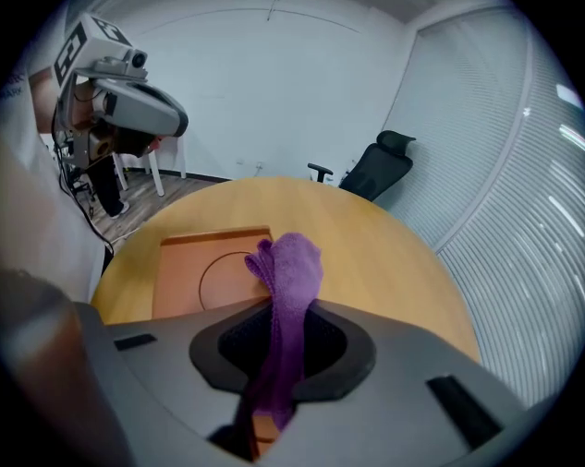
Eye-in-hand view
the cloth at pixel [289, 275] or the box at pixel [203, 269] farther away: the box
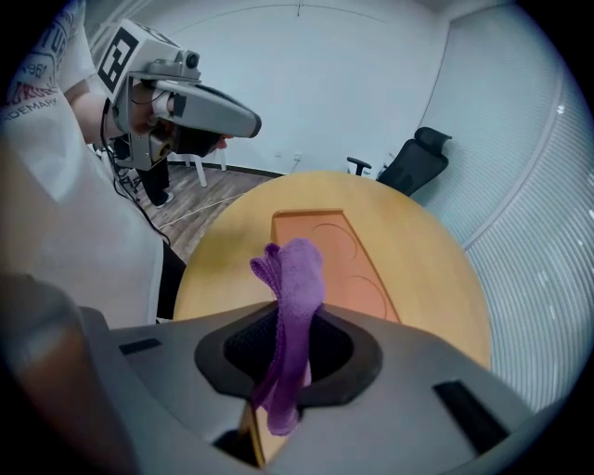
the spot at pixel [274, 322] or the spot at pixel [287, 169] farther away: the spot at pixel [287, 169]
